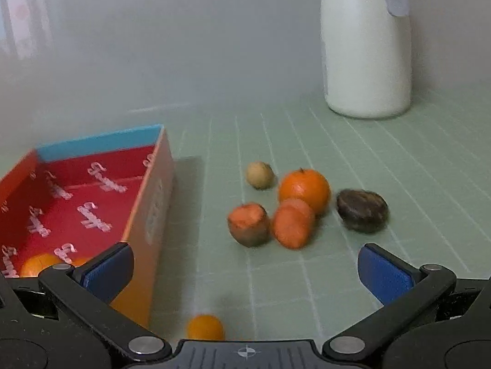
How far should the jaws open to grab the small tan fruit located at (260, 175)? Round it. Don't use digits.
three centimetres
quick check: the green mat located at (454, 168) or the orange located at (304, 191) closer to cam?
the orange
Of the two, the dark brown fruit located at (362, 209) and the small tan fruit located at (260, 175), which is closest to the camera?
the dark brown fruit
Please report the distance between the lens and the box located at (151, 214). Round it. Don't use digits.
twenty-five centimetres
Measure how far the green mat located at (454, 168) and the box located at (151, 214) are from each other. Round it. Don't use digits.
thirty centimetres
